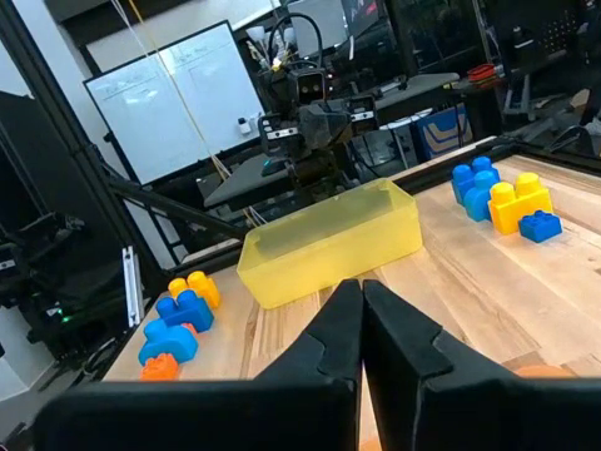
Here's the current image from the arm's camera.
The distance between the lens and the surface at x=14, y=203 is 2.50 meters.
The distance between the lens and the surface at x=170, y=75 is 2.73 meters.
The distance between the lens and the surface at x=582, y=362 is 0.28 meters.
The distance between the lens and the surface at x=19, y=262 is 0.75 meters.
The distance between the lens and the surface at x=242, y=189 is 1.23 meters.
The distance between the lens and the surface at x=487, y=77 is 2.33 meters.
